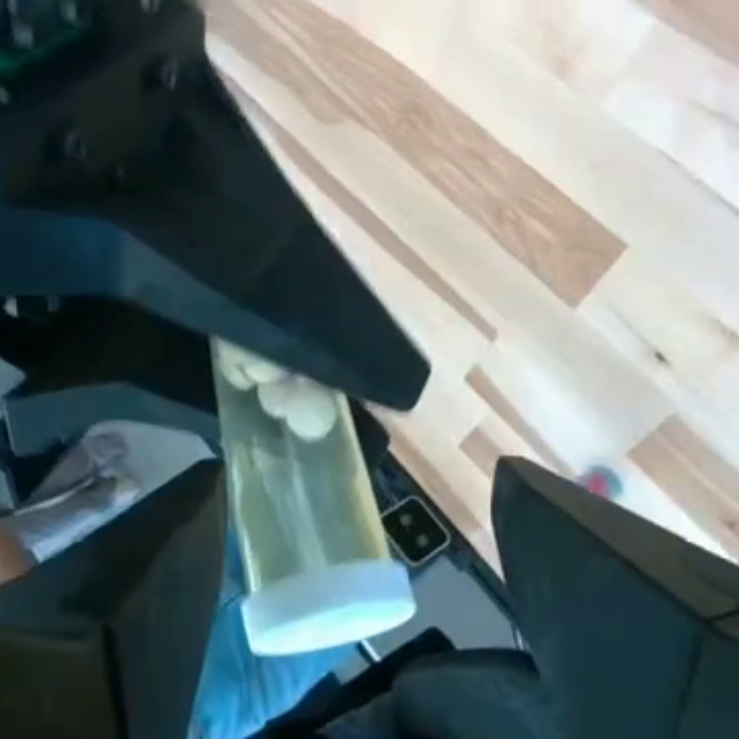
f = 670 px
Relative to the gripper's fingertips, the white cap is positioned 4mm to the left, 10mm down and 16mm back.
